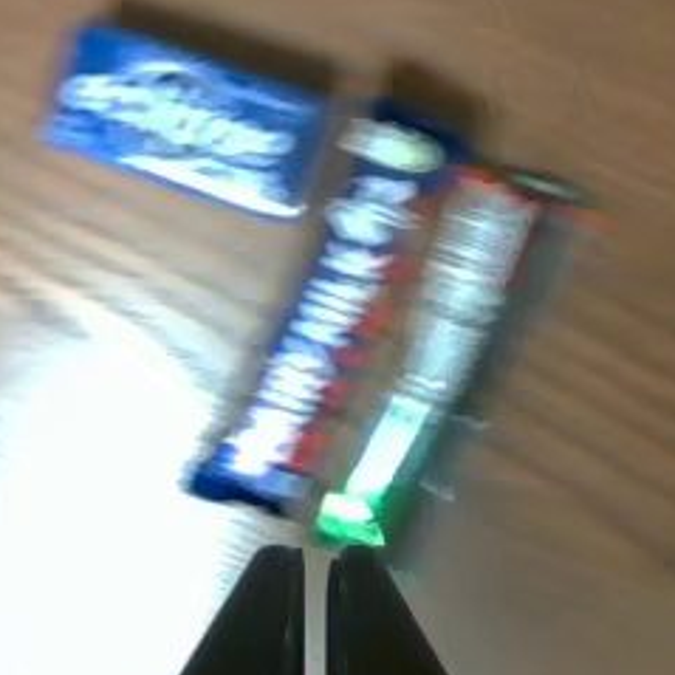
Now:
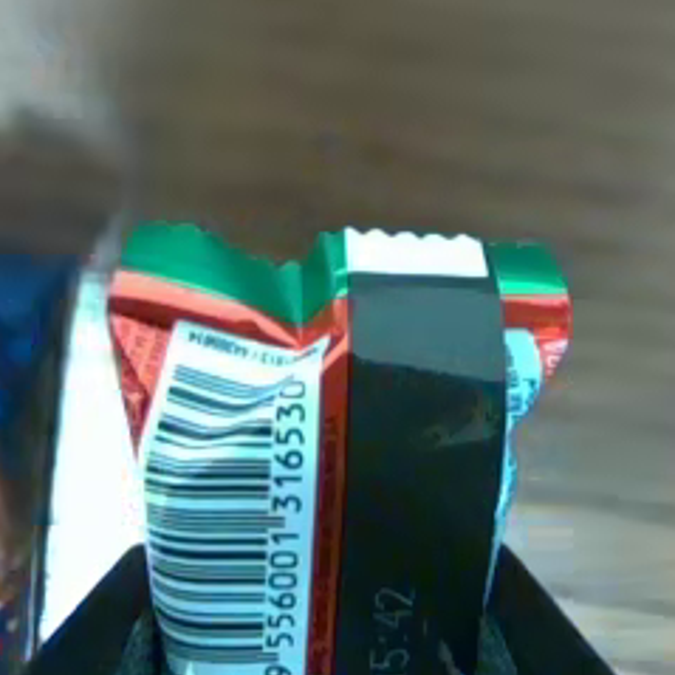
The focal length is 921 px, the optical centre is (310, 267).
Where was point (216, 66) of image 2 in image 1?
[538, 92]
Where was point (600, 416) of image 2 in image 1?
[637, 263]
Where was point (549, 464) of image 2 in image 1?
[612, 277]
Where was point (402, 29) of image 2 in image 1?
[606, 98]
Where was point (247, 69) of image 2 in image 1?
[549, 96]
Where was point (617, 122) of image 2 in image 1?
[672, 152]
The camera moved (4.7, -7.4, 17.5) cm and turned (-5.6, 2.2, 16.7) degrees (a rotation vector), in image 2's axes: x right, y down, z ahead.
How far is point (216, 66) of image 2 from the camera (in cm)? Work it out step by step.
In image 1: (538, 92)
Lens distortion: small
With the camera's turn undone = (538, 92) rotated by (5.6, -2.2, -16.7) degrees = (433, -55)
Shift in x = 433 - 216 = 217 px
Pixels from centre = 433 - 310 = 123 px
Depth = (focal length * move right - pixels from centre * move ahead) / shift = (921 * 4.7 - 123 * 17.5) / 217 = (4328.7 - 2152.5) / 217 = 2176.2 / 217 = 10.0 cm
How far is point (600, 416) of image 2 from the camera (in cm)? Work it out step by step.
In image 1: (637, 263)
Lens distortion: small
With the camera's turn undone = (637, 263) rotated by (5.6, -2.2, -16.7) degrees = (573, 86)
Shift in y = 86 - 416 = -330 px
Pixels from centre = 86 - 267 = -181 px
Depth = (focal length * move down - pixels from centre * move ahead) / shift = (921 * (-7.4) - (-181) * 17.5) / (-330) = (-6815.4 - (-3167.5)) / (-330) = -3647.9 / (-330) = 11.1 cm
